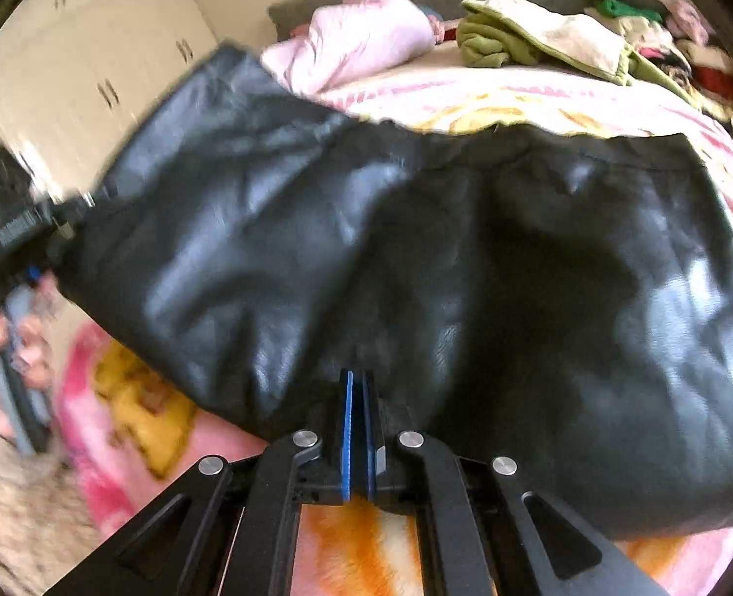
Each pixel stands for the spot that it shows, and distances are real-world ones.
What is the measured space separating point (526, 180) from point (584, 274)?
0.227ft

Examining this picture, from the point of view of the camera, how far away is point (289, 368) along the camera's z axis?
0.13 m

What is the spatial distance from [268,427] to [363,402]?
53 millimetres

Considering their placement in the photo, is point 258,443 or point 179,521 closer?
point 179,521

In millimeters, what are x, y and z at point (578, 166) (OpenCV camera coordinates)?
(124, -77, 131)

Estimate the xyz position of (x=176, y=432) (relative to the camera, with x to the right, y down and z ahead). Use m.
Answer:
(-0.122, 0.086, 0.153)

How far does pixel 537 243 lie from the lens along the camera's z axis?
12.0cm

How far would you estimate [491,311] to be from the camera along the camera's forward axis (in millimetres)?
122

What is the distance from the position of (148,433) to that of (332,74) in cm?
90.5

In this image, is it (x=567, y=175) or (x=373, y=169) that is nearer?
(x=567, y=175)

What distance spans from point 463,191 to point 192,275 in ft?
0.50

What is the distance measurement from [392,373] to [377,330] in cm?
2.0

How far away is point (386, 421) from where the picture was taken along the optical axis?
85 mm

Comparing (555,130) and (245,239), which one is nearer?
(245,239)

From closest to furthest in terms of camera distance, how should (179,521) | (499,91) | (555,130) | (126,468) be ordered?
1. (179,521)
2. (126,468)
3. (555,130)
4. (499,91)

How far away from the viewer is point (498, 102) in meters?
0.32

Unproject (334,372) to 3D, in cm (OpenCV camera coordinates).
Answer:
(-1.4, 3.2, 12.5)

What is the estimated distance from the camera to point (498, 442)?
0.301 ft

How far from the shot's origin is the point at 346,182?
0.567 ft

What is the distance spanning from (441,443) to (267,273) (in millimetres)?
113

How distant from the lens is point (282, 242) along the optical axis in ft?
0.50

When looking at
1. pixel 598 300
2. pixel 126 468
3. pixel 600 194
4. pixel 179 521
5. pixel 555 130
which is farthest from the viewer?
pixel 555 130

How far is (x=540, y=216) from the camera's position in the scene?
12.2cm
